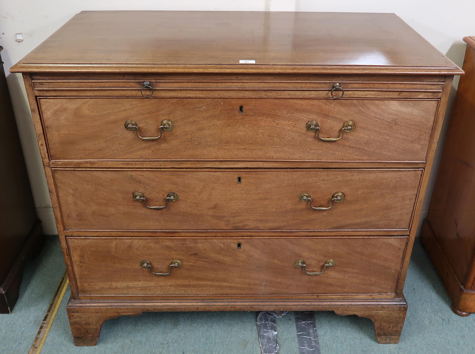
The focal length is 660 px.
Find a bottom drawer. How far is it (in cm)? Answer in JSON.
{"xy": [236, 264], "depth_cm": 170.3}
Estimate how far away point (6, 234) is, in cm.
187.7
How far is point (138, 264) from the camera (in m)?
1.696
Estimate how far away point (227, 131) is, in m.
1.519
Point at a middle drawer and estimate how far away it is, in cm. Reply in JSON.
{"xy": [238, 200], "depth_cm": 160.8}
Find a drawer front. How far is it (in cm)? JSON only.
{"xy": [240, 128], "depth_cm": 151.7}
